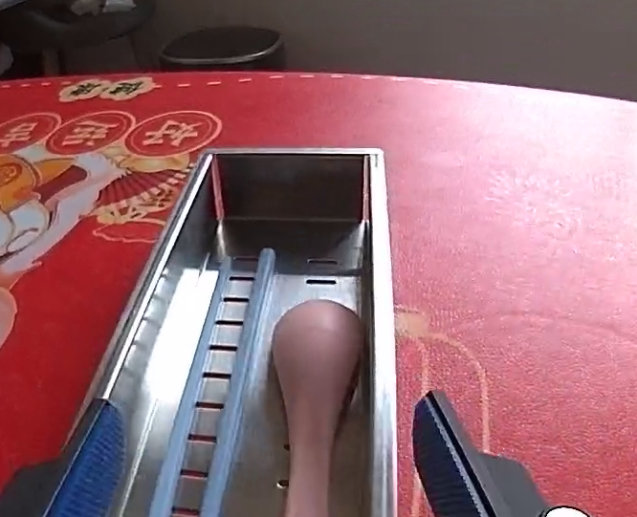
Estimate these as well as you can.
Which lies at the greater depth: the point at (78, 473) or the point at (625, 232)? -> the point at (625, 232)
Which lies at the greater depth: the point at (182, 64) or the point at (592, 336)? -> the point at (182, 64)
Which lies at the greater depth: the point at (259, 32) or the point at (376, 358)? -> the point at (259, 32)
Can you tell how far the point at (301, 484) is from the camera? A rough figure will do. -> 19 centimetres
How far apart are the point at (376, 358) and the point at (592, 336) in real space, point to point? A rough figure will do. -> 12 centimetres
